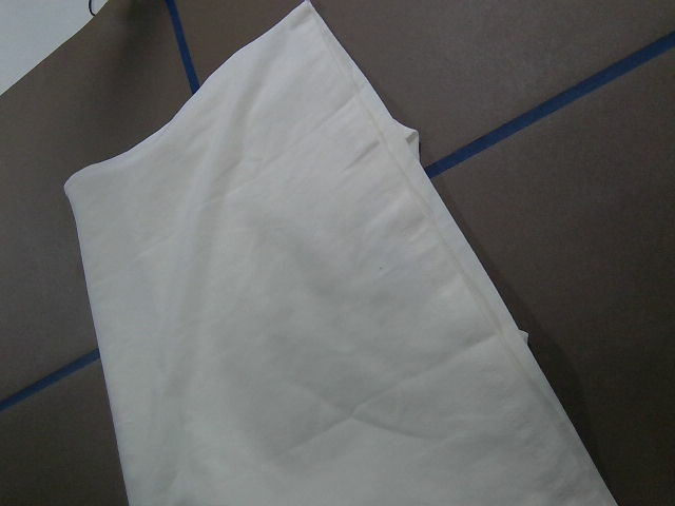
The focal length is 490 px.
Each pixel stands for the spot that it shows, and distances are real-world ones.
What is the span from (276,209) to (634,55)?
276 millimetres

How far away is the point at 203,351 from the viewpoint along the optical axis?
1.293 feet

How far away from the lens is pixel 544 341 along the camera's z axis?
0.301m

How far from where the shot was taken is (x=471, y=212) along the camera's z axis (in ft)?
1.114

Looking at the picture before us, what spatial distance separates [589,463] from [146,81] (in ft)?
1.711

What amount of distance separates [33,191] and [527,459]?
1.849 feet

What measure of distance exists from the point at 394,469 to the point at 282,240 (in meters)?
0.187

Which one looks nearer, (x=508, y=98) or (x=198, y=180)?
(x=508, y=98)

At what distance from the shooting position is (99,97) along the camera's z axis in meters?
0.546

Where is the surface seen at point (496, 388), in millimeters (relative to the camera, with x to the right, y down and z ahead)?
(97, 84, 300)

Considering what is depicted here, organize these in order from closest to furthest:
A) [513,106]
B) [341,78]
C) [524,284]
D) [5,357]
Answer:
1. [524,284]
2. [513,106]
3. [341,78]
4. [5,357]

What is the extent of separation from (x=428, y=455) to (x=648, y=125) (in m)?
0.250

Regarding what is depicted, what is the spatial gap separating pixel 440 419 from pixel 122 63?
49.9 centimetres

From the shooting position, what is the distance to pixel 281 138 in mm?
424

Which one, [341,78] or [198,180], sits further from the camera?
[198,180]

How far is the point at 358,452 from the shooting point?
32.4 cm

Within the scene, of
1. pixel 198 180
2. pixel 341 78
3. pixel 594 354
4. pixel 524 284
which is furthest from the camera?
pixel 198 180

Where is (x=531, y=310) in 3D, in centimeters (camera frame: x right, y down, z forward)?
(12.1, 3.7, 30.8)

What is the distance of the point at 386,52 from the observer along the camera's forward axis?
0.404 m

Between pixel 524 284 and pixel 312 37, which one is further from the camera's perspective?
pixel 312 37

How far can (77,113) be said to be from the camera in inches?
21.87

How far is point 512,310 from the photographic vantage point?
1.027ft

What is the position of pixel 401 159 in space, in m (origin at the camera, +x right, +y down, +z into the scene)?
(0.047, -0.069, 0.366)
